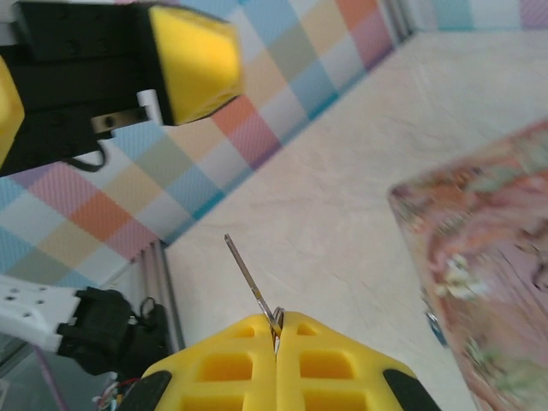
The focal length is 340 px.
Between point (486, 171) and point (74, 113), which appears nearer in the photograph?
point (74, 113)

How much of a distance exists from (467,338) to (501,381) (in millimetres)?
29

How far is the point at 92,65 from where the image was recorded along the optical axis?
16.9 centimetres

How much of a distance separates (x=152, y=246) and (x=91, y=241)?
0.125 metres

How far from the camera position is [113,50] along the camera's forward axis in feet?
0.567

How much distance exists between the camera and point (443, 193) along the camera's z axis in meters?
0.300

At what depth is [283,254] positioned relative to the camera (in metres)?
0.496

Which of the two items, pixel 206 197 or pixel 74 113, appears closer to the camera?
pixel 74 113

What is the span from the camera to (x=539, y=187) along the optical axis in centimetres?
25.5

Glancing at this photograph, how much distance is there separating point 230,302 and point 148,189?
340 mm

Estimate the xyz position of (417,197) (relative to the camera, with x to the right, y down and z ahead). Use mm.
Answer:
(138, -9, 314)

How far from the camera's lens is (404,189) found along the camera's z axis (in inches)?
12.92

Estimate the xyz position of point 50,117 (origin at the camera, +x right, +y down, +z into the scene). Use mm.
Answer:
(-103, -42, 157)

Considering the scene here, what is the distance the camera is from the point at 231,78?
14.7cm

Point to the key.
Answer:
(250, 281)

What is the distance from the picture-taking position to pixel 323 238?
471mm

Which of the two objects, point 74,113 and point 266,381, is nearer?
point 266,381

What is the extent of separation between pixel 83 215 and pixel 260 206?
1.205 feet
